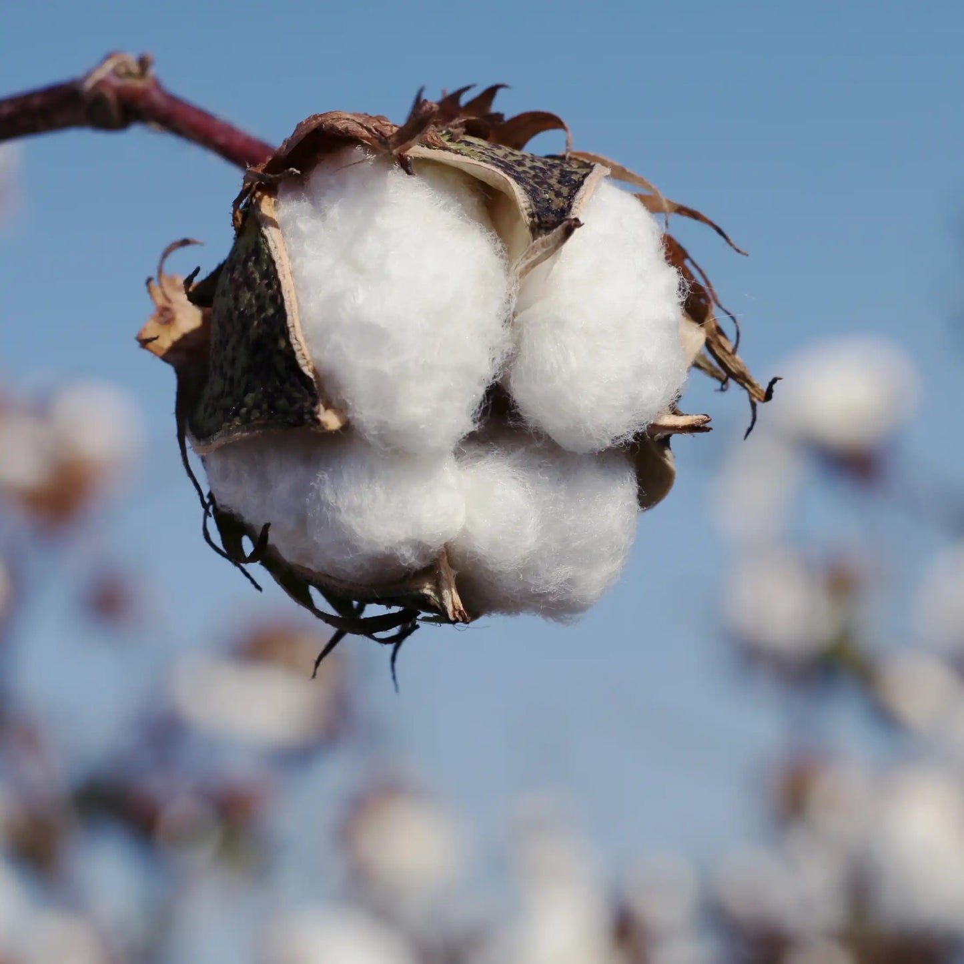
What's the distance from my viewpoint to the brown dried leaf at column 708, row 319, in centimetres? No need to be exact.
Approximately 28 cm.
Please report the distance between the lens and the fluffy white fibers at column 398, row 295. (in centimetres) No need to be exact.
About 25 cm.
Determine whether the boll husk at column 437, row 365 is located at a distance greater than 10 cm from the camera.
Yep.
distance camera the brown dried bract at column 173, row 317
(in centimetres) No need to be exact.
Depth: 27 cm.
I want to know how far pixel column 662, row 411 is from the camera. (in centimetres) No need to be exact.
Around 27 cm.
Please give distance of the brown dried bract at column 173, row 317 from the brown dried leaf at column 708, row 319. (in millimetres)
Somewhere around 68 mm.
